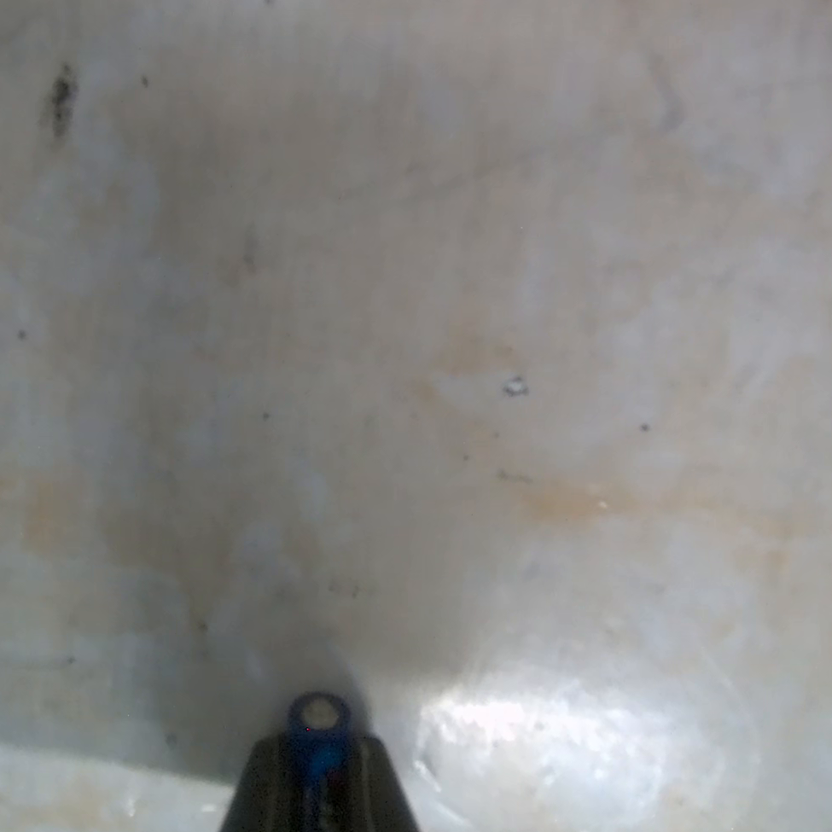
gripper tip distance to the blue battery seen at (x=317, y=716): 0.9 centimetres
